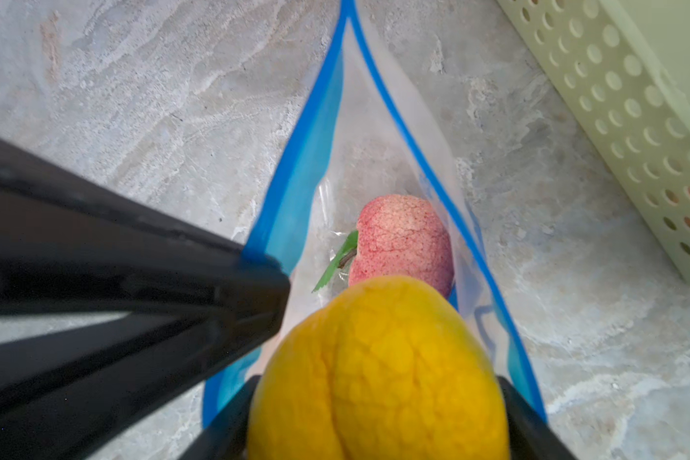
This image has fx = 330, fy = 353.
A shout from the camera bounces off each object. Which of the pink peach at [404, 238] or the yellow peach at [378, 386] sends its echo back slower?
the pink peach
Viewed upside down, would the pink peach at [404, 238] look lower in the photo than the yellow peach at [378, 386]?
yes
